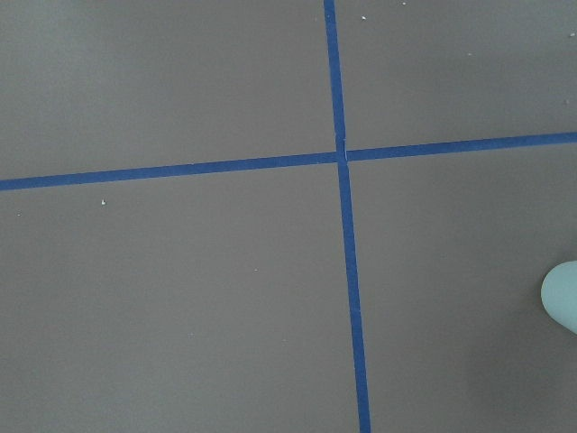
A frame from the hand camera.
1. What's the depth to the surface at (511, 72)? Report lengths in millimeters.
About 382 millimeters
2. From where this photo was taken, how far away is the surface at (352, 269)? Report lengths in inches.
About 15.1 inches
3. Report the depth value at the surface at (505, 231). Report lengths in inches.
About 14.9 inches
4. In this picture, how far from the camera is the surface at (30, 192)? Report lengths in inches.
About 15.7 inches
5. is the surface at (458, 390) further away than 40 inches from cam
No
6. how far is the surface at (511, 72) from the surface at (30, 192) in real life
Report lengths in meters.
About 0.464 meters
